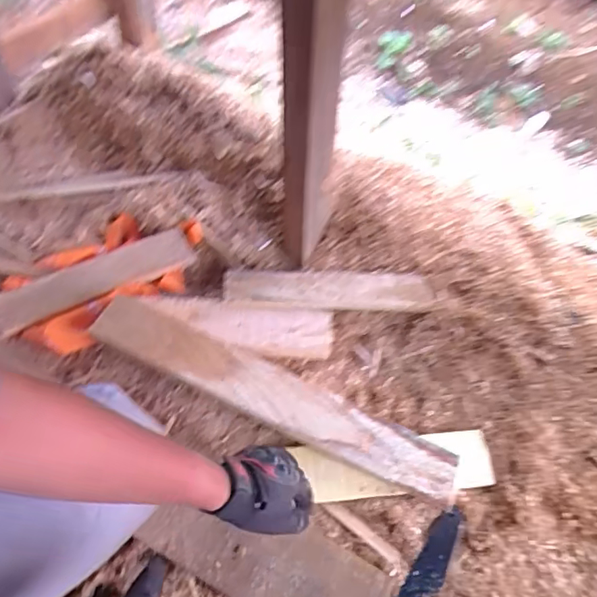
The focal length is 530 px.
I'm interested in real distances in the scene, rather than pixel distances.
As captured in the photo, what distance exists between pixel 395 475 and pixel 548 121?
204.6cm

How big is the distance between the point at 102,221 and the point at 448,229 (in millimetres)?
698

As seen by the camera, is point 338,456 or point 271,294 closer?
point 338,456

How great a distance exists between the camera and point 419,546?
735 mm

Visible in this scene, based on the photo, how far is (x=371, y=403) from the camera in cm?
89.0

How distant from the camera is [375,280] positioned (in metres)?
0.98

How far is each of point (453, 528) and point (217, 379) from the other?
40.8cm

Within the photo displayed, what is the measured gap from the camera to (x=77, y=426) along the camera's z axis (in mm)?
455

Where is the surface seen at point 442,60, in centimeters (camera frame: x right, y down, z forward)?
(68.7, -113.5, 252.1)

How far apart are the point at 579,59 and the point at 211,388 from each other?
2454 millimetres

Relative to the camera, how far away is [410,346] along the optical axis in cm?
94.3

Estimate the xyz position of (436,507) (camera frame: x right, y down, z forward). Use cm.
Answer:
(20.0, 30.2, 76.5)

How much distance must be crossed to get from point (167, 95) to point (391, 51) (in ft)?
5.16

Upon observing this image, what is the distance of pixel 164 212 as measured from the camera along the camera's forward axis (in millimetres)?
1099

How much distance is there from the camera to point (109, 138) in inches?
48.18

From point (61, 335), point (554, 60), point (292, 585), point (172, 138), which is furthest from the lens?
point (554, 60)

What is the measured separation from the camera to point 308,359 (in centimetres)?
93.3

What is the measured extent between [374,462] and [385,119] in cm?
189.7

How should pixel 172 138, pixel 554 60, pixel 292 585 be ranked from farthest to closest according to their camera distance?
pixel 554 60
pixel 172 138
pixel 292 585

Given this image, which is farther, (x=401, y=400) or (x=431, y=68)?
(x=431, y=68)

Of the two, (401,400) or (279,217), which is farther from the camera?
(279,217)

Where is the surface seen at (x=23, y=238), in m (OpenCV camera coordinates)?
(-0.553, -0.122, 1.065)

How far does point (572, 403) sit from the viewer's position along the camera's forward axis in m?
0.85
